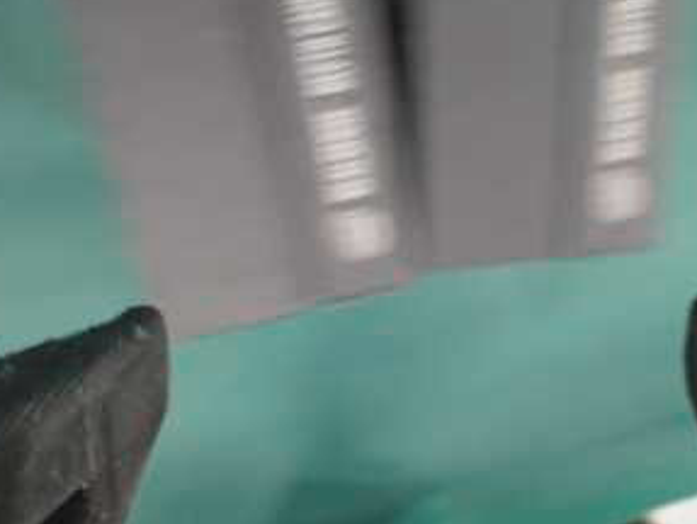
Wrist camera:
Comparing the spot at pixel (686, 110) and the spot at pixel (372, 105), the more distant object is the spot at pixel (686, 110).
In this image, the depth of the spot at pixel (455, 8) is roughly 288 millimetres.
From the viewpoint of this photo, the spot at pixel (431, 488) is 455 millimetres away.
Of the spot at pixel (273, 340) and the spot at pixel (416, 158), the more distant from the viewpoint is the spot at pixel (273, 340).
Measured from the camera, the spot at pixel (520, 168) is 307 millimetres away.
